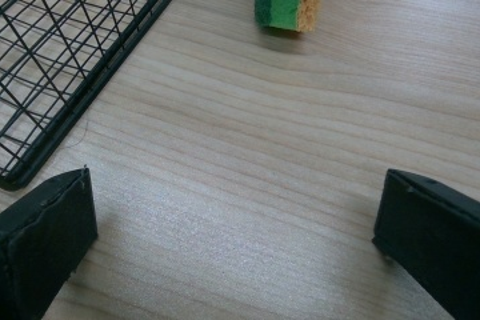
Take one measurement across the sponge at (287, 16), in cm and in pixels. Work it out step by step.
Physical span ≈ 2.5 cm
Opposite edges: (255, 16), (316, 16)
Span in pixels = 316 − 255 = 61 px
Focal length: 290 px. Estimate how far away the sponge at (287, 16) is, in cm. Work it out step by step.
Depth = focal length × physical span ÷ span in pixels = 290 × 2.5 ÷ 61 = 11.9 cm
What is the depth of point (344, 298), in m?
0.086
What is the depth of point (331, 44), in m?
0.134
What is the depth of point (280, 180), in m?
0.103
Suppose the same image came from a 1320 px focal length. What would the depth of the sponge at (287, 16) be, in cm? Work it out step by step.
Depth = focal length × physical span ÷ span in pixels = 1320 × 2.5 ÷ 61 = 54.1 cm
